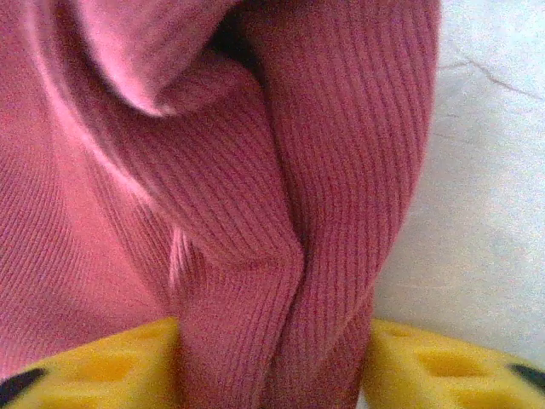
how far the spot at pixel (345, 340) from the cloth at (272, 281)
Roughly 2.3 cm.
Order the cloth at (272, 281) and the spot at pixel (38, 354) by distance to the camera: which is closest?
The cloth at (272, 281).
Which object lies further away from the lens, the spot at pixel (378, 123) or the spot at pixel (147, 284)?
The spot at pixel (147, 284).
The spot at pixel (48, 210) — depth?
Roughly 11.6 cm.
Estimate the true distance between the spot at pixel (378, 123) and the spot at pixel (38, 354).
Roughly 13.5 cm.
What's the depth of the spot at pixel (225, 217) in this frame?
Roughly 7.0 cm.
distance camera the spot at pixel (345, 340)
Roughly 7.9 cm.
